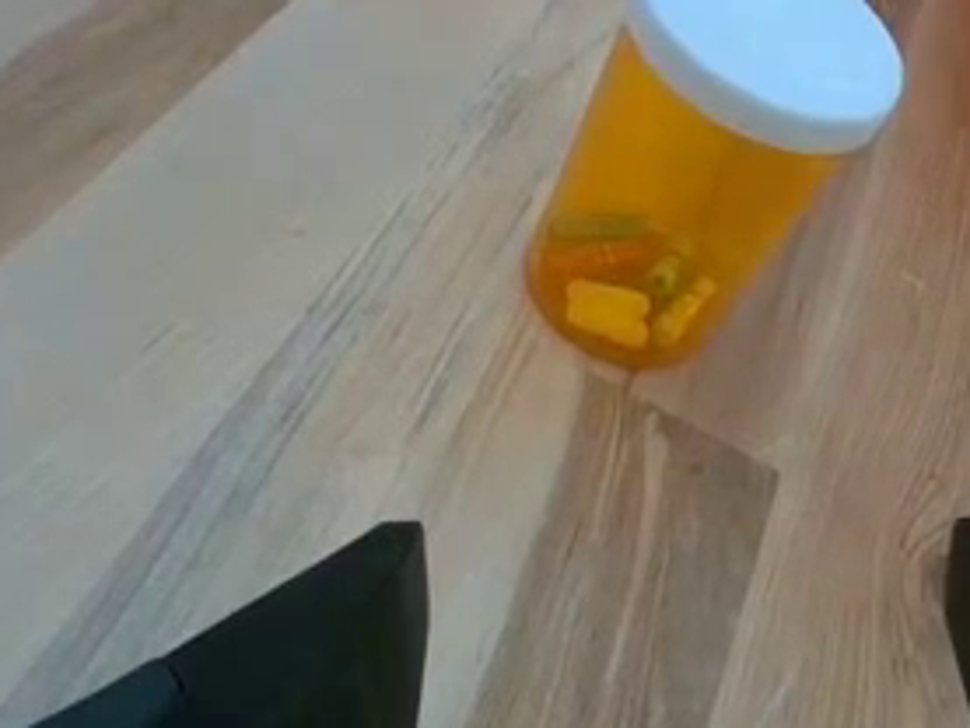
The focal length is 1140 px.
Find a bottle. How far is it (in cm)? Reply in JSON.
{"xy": [702, 148], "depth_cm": 17.1}
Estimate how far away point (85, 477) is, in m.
0.163
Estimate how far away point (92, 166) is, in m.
0.196
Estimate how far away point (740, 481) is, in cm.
20.6
